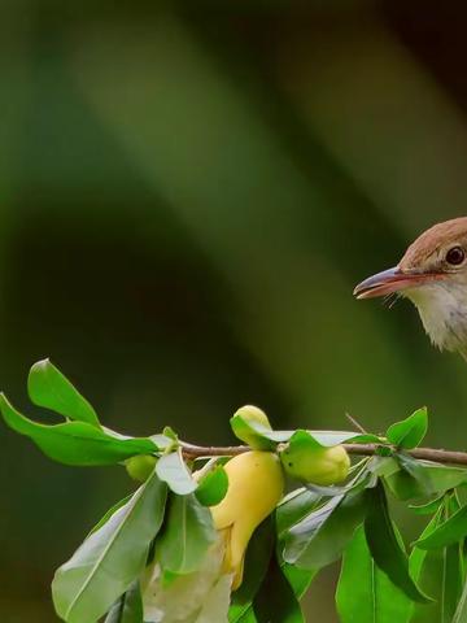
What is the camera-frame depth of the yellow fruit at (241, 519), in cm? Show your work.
Edges: (272, 452), (232, 589)
Real span parallel to the image plane ≈ 3.3 cm
Span in the image = √((272 - 232)² + (589 - 452)²) = 143 px
Focal length ≈ 14660 px
Depth = focal length · real span / span in the image = 14660 · 3.3 / 143 = 338.3 cm
